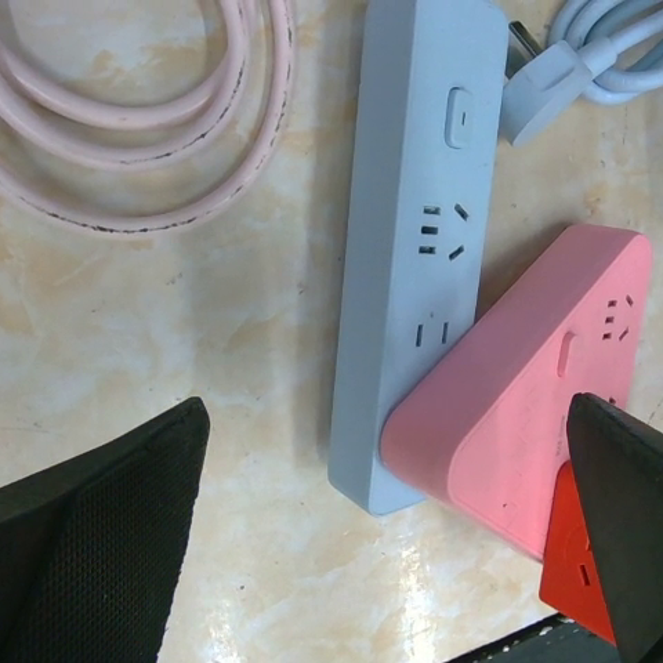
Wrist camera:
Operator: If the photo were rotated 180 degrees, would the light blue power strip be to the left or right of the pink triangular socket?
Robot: right
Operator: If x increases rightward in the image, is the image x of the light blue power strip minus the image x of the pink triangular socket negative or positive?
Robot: negative
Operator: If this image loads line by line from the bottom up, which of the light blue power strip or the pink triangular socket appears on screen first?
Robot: the pink triangular socket
